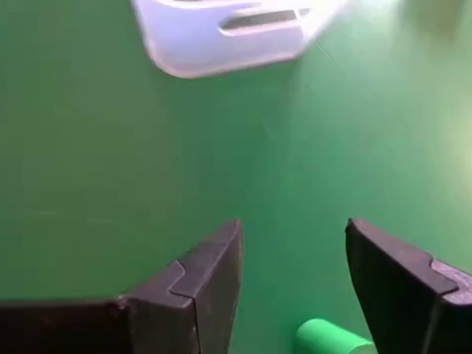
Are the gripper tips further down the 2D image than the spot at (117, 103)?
Yes.

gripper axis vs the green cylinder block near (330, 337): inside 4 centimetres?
No

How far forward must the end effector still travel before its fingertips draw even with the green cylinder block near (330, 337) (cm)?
4.6 centimetres more.

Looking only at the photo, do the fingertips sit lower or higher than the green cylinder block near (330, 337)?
In the photo, the fingertips appear higher than the green cylinder block near (330, 337).

